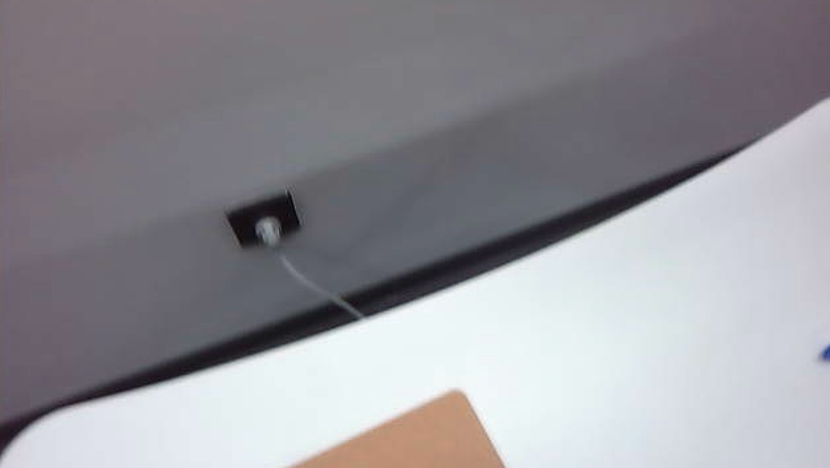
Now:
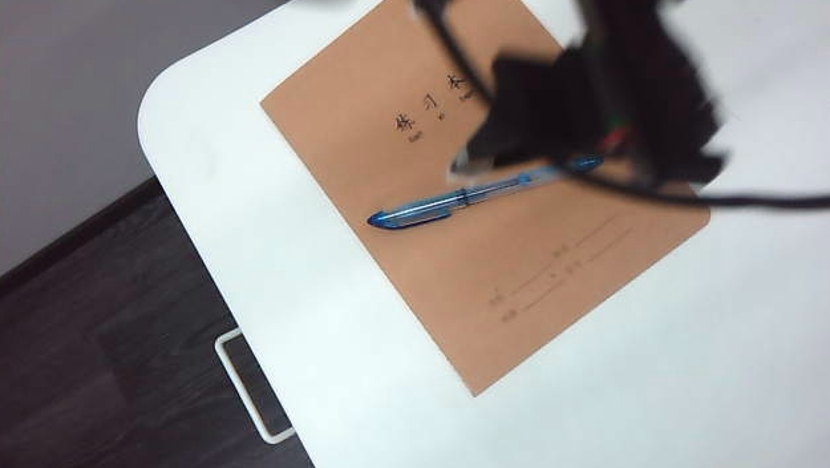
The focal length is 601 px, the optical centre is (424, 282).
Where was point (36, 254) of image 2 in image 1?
out of view
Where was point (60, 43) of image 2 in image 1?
out of view
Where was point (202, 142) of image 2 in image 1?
out of view
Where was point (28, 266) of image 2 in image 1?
out of view
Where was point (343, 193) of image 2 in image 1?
out of view
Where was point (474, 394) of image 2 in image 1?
out of view
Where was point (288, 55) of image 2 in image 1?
[210, 428]
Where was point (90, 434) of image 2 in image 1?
out of view
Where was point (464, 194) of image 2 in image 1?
out of view
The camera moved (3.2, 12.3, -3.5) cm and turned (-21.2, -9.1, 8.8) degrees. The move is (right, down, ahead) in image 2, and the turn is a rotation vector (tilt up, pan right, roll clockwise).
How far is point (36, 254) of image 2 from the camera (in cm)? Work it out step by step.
Same point in image 1: out of view, so can't triangulate
Depth ~ 121.5 cm
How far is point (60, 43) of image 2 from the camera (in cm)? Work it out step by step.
Same point in image 1: out of view, so can't triangulate
Depth ~ 79.6 cm
